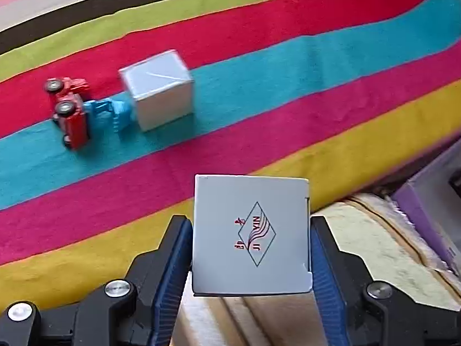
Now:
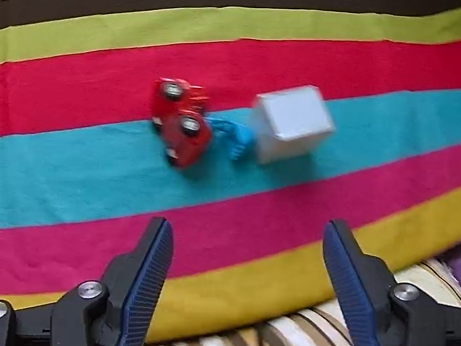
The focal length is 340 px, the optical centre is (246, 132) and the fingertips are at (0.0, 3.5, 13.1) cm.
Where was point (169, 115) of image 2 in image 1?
[55, 106]
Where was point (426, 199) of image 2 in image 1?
[336, 132]
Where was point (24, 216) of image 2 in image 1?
out of view
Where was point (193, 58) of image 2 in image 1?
[87, 61]
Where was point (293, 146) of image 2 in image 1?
[156, 106]
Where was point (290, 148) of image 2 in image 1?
[155, 109]
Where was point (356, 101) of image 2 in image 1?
[246, 58]
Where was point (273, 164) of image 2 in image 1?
[155, 129]
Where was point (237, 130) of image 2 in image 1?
[114, 106]
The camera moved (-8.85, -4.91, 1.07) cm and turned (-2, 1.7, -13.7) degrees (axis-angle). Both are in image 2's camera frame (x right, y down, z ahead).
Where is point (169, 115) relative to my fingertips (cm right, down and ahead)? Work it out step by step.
Same point in image 1: (55, 106)
Lens distortion: too large to triangulate
Depth by eye ≈ 20.1 cm
Right of the camera = (x - centre x) × depth / focal length = (169 - 246) × 20.1 / 340 = -4.6 cm
Down from the camera = (y - centre y) × depth / focal length = (115 - 132) × 20.1 / 340 = -1.0 cm
Offset = (right, down, depth) - fingertips = (-4.6, -1.0, 20.1) - (0.0, 3.5, 13.1) = (-4.6, -4.5, 7.0) cm
Between the fingers? no
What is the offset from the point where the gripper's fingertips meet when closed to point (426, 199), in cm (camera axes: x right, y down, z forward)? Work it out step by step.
Same point in image 1: (336, 132)
Lens distortion: too large to triangulate
Depth by eye ≈ 25.3 cm
Right of the camera ≈ 15.1 cm
Down from the camera ≈ 5.6 cm
Offset = (right, down, depth) - fingertips = (15.1, 5.6, 25.3) - (0.0, 3.5, 13.1) = (15.1, 2.1, 12.2) cm
Between the fingers? no
